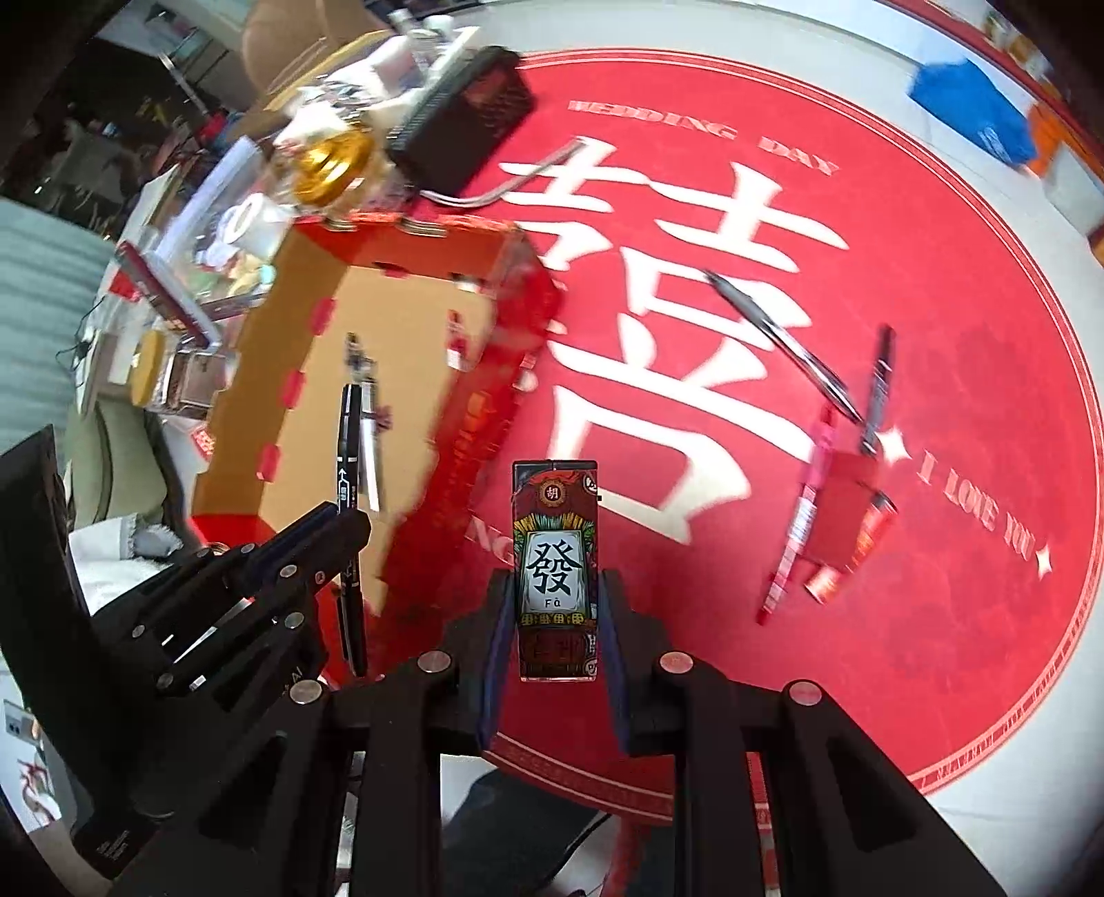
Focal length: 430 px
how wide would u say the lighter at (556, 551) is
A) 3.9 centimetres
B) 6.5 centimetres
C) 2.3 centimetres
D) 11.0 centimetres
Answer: C)
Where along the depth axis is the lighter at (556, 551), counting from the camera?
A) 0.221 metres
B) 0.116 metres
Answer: B)
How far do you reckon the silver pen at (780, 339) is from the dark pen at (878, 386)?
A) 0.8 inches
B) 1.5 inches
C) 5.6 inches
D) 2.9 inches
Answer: D)
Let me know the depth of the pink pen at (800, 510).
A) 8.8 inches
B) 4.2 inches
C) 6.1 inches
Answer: A)
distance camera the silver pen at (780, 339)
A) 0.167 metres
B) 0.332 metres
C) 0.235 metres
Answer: C)
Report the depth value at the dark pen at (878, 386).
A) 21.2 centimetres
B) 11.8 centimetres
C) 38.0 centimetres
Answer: A)
